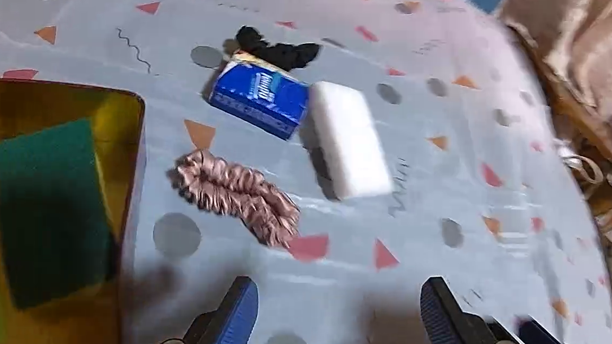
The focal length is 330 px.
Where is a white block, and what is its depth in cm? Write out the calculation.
Pixel: (338, 109)
Edges: (331, 83), (366, 195)
Size in the image = √((366 - 331)² + (195 - 83)²) = 117 px
Physical size ≈ 9.5 cm
Depth = focal length · physical size / size in the image = 330 · 9.5 / 117 = 26.8 cm
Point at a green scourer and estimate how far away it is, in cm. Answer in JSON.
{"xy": [55, 234], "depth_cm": 11.9}
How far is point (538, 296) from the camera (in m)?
0.329
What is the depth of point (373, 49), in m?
0.411
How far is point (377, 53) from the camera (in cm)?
40.9
